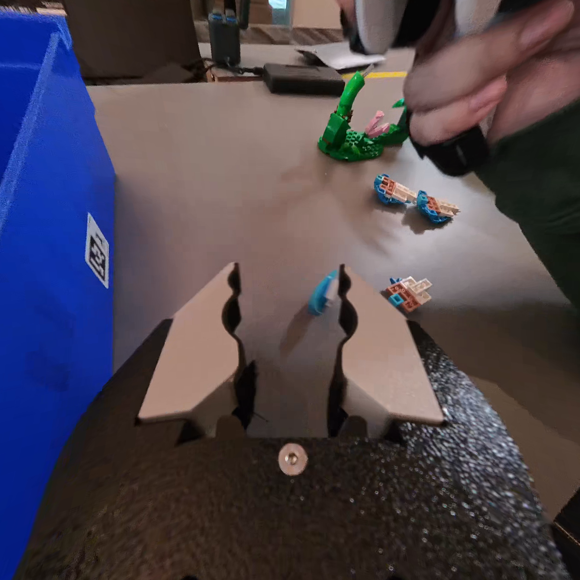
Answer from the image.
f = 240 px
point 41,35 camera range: 16.4 centimetres
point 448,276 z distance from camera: 22.6 centimetres
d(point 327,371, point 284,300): 11.8 centimetres
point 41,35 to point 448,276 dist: 35.8 centimetres
